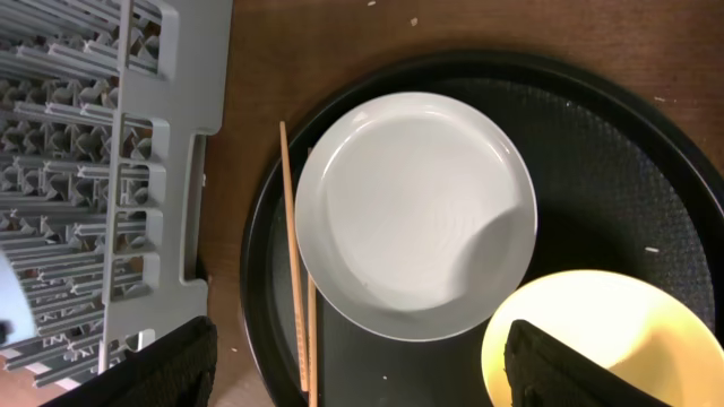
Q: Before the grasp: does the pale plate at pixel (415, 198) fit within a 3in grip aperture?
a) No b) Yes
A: a
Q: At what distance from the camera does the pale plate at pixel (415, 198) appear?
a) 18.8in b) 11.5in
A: b
